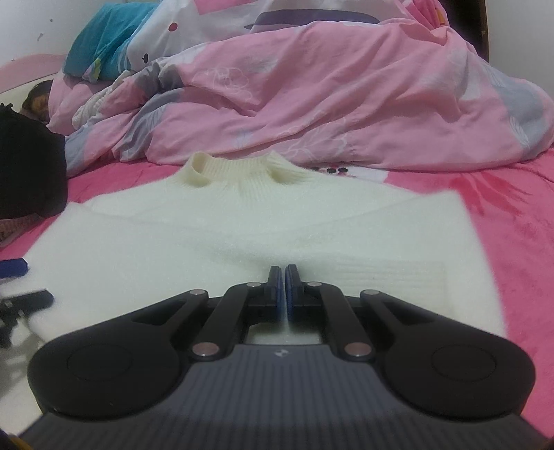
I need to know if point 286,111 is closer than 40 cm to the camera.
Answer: yep
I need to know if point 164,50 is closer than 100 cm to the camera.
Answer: yep
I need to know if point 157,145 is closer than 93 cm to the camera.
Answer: yep
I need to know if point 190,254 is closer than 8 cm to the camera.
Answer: nope
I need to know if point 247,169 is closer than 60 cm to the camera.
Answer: yep
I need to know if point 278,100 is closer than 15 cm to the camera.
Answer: nope
